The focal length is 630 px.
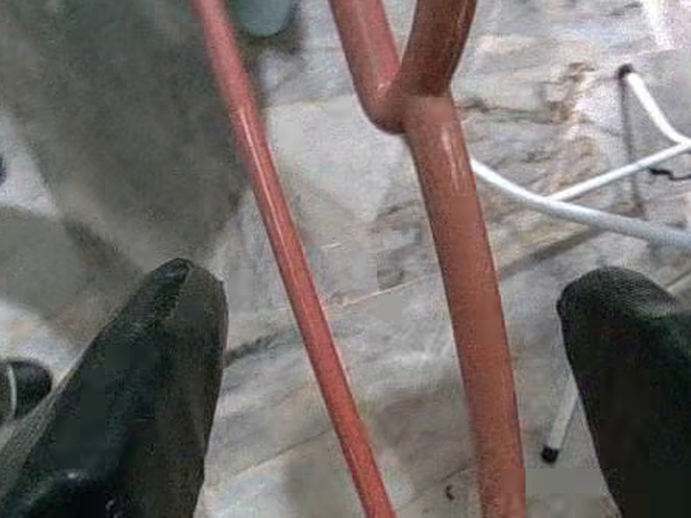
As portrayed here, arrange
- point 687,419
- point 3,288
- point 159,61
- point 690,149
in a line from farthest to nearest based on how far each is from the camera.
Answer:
point 690,149, point 159,61, point 3,288, point 687,419

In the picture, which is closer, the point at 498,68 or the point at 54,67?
the point at 54,67

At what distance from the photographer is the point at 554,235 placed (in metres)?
1.10

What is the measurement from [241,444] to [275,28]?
0.59 m

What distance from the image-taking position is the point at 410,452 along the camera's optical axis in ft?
3.03

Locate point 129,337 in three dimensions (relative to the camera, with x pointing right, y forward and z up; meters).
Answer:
(-0.025, 0.072, -0.009)

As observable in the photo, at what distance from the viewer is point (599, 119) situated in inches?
47.28

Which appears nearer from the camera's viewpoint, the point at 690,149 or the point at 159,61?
the point at 159,61

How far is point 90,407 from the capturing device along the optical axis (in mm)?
63

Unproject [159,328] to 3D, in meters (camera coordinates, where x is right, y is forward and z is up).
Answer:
(-0.022, 0.075, -0.008)

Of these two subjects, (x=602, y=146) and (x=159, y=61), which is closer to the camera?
(x=159, y=61)

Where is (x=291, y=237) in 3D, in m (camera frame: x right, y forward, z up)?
(-0.020, 0.232, 0.008)

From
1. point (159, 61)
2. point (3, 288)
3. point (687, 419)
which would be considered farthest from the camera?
point (159, 61)

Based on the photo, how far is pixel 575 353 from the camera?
104 millimetres

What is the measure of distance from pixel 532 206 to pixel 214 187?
1.492ft

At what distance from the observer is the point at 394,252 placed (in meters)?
0.97

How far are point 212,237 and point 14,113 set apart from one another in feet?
0.91

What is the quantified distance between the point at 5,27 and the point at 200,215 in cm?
32.5

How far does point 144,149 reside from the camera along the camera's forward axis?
83.9cm

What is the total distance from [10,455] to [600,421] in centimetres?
7.7

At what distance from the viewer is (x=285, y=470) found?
0.84 meters

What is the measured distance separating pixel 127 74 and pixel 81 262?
258 mm

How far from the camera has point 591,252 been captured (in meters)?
1.13
